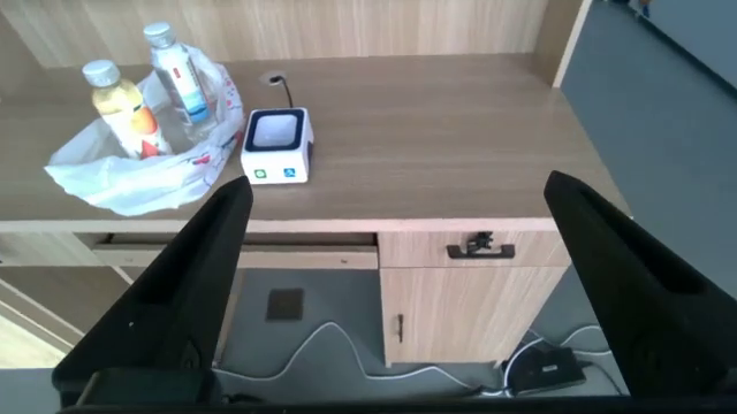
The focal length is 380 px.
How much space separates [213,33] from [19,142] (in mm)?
419

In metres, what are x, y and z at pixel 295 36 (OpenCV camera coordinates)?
(-0.158, -0.360, 0.800)

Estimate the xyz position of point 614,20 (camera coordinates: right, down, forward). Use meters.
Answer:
(1.627, -1.232, 2.496)

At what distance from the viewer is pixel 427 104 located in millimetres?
715

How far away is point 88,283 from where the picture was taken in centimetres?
96.5

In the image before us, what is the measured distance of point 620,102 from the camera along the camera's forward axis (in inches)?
78.10

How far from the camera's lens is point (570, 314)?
1.262 meters

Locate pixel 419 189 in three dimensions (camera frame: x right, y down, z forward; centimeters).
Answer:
(7.7, -2.4, 57.7)

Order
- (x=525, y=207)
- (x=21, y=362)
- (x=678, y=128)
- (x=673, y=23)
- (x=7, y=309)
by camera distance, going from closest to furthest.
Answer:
1. (x=525, y=207)
2. (x=7, y=309)
3. (x=21, y=362)
4. (x=678, y=128)
5. (x=673, y=23)

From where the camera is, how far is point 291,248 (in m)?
0.629

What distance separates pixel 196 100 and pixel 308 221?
0.288 meters

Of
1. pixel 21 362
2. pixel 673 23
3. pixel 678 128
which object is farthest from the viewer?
pixel 673 23

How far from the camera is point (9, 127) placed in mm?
724

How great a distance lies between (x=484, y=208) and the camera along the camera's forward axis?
549mm

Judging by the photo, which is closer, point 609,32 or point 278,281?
point 278,281

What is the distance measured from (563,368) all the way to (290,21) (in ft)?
3.854

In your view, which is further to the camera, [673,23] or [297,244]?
[673,23]

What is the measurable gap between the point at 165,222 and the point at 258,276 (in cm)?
72.0

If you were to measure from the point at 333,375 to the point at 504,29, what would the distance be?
96.3 centimetres

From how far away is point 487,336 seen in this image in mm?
896

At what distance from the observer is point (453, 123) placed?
67.8cm

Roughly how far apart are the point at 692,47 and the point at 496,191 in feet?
8.149

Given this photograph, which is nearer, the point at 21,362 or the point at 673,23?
the point at 21,362
